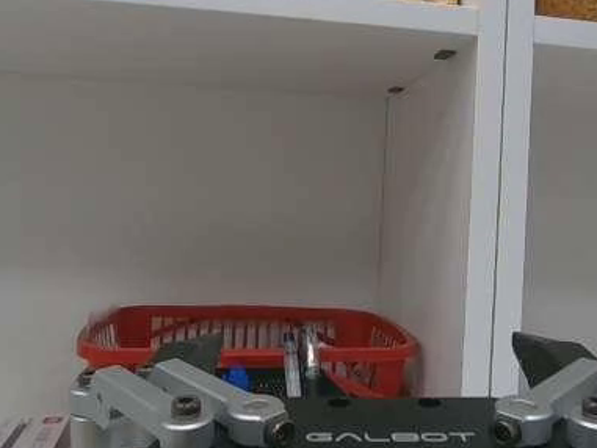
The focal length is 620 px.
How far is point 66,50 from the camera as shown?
18.90 inches

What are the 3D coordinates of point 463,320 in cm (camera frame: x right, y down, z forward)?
(10.5, 6.2, 38.9)

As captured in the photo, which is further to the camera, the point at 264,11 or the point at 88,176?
the point at 88,176

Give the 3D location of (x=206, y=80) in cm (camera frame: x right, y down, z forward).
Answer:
(-8.4, -13.1, 56.1)

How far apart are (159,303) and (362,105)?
0.277 m

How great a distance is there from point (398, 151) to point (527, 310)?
227 millimetres

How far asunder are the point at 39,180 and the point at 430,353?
0.386m

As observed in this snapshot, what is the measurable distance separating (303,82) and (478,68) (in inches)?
8.06

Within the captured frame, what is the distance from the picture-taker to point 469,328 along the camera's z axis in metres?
0.384

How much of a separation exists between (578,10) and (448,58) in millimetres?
92

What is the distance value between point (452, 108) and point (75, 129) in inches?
13.92

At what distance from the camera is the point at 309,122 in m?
0.607

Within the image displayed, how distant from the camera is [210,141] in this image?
59.8 centimetres

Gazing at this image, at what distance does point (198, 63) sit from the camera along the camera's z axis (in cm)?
49.8

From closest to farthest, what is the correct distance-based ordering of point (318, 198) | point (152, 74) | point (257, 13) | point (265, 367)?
point (257, 13)
point (265, 367)
point (152, 74)
point (318, 198)

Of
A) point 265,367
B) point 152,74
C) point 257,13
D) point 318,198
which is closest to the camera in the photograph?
point 257,13

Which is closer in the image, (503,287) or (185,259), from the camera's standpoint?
(503,287)

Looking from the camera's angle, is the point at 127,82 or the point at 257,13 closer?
the point at 257,13

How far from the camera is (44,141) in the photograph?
0.581m

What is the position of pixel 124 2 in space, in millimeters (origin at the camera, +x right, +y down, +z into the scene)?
(-100, -128, 355)

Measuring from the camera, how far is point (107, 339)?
517 mm

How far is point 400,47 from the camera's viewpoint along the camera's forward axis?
0.415 m

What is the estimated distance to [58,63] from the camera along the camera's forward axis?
20.76 inches
